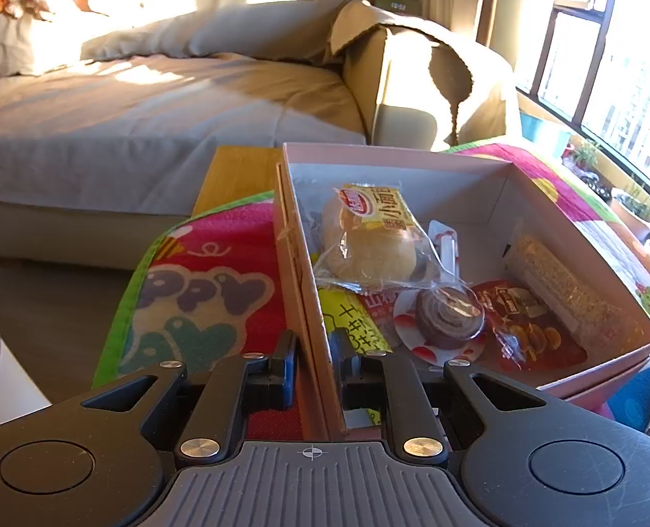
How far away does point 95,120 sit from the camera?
24.26 inches

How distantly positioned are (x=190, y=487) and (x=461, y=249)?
27.0cm

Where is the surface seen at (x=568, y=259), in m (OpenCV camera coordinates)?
(0.165, -0.001, 0.219)

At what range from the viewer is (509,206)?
11.21 inches

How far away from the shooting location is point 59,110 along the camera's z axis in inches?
25.03

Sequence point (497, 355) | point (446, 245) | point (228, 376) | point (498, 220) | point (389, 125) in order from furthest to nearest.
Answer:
point (389, 125)
point (498, 220)
point (446, 245)
point (497, 355)
point (228, 376)

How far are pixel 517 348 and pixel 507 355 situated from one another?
10 mm

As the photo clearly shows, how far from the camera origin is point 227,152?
392mm

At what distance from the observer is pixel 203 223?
0.271 m

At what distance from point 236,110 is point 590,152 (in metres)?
2.335

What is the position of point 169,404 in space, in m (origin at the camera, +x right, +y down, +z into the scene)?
(-0.035, 0.032, 0.077)

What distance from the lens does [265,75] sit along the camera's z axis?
868 millimetres

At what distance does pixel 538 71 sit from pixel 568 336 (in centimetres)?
353.6

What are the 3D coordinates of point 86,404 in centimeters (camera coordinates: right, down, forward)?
(-5.3, 3.2, 6.8)

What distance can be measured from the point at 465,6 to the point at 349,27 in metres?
0.345

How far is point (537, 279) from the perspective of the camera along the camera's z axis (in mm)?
242

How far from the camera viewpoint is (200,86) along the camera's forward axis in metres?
0.745

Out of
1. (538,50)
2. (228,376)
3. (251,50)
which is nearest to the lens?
(228,376)

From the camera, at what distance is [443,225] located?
0.273 m

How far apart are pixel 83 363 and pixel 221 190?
23.98 inches

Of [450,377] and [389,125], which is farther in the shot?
[389,125]

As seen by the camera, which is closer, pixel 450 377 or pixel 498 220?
pixel 450 377
